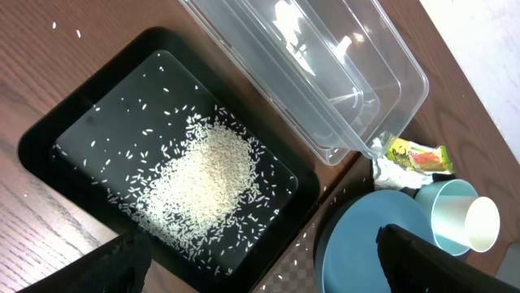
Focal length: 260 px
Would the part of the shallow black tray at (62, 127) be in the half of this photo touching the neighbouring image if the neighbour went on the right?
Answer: No
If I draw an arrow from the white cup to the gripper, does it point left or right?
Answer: Left
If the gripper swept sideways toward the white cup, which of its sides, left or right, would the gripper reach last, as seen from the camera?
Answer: Right
